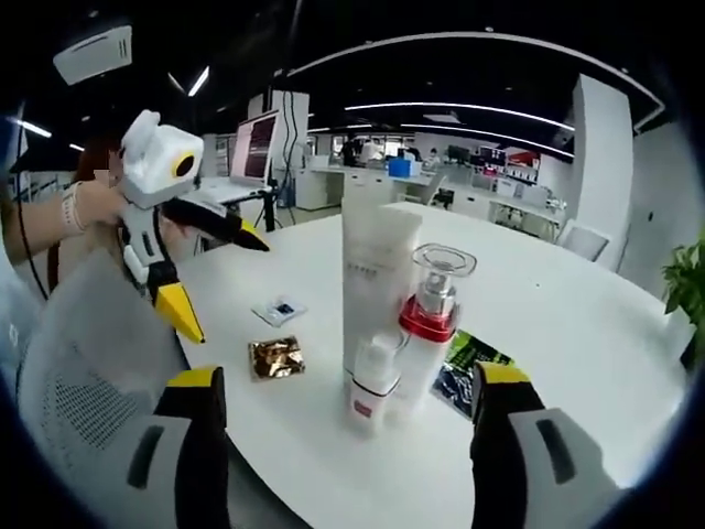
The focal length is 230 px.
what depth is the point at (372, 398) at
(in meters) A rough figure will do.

It's roughly 0.14 m from the lens.

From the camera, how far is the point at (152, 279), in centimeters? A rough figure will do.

Estimated at 12 cm.

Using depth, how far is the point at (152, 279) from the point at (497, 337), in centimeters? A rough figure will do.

approx 41 cm

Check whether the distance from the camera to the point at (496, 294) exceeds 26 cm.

Yes.

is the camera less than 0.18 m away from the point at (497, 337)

No.

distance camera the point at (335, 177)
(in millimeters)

The point at (335, 177) sits about 3652 mm away.

